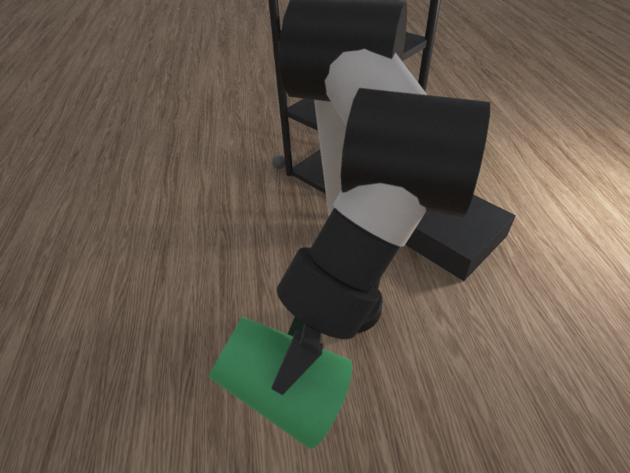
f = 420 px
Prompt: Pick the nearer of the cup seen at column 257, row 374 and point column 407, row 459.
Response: cup seen at column 257, row 374

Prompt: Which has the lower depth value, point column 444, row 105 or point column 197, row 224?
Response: point column 444, row 105

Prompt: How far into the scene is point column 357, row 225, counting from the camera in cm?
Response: 32.9

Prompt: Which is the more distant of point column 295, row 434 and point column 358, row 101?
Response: point column 295, row 434

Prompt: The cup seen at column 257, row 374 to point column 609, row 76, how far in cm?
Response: 174.2

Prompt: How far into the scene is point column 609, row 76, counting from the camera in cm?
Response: 150.8

